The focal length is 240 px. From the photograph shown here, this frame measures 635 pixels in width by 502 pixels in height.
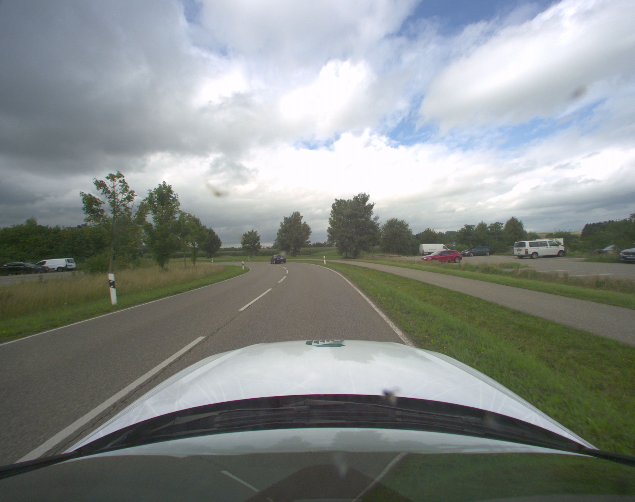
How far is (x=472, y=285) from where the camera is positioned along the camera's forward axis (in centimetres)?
1034

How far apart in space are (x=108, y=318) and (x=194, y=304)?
6.41 ft

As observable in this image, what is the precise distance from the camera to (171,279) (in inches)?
623

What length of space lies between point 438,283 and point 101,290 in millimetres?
15728

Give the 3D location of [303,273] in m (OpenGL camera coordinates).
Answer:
(-1.31, -1.71, -17.19)

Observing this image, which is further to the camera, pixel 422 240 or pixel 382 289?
pixel 422 240

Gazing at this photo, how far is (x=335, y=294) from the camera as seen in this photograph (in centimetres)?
827

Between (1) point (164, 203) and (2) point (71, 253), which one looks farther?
(2) point (71, 253)

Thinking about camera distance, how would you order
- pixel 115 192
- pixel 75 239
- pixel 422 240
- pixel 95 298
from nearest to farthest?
pixel 95 298
pixel 115 192
pixel 75 239
pixel 422 240

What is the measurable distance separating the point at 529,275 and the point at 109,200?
23662 millimetres

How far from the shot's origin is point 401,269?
19.2 m

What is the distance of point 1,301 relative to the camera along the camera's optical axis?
680 centimetres

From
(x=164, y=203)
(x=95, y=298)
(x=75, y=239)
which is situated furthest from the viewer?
(x=75, y=239)

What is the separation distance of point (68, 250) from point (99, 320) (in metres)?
49.2

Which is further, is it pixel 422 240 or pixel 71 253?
pixel 422 240

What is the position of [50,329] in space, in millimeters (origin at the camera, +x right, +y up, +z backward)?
(-5923, -1725, -5175)

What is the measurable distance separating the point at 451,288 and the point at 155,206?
21868 millimetres

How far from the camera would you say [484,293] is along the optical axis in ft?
28.8

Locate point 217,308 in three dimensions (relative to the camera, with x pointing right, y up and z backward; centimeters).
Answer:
(-289, -162, -656)

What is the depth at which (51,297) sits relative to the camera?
8511mm

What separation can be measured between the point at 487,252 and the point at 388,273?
28720 mm

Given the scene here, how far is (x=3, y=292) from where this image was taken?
8254 mm

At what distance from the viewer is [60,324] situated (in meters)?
5.49
